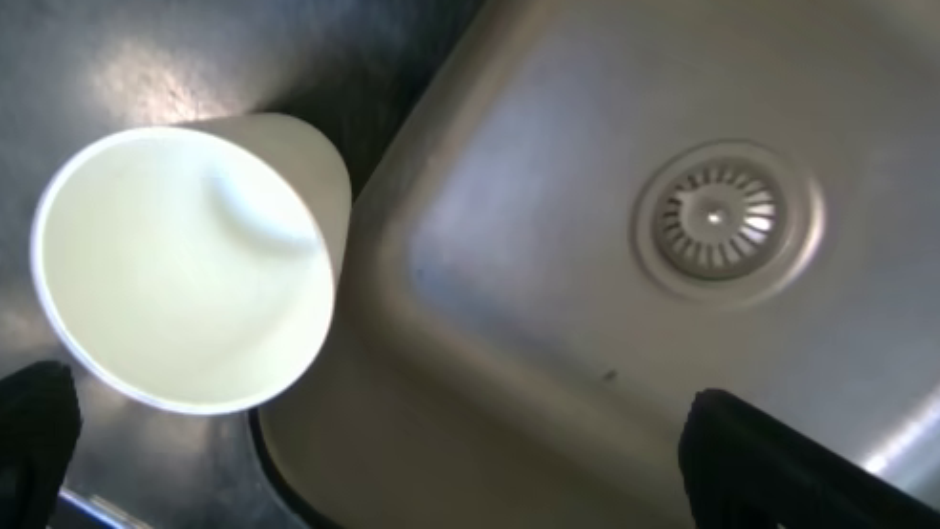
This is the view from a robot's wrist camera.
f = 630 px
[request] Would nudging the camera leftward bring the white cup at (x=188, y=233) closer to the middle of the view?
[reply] Yes.
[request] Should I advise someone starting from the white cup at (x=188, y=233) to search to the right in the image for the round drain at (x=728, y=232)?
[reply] Yes.
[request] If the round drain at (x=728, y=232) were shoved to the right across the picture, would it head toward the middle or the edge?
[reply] The edge.
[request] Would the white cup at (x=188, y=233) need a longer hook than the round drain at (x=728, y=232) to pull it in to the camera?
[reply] No.
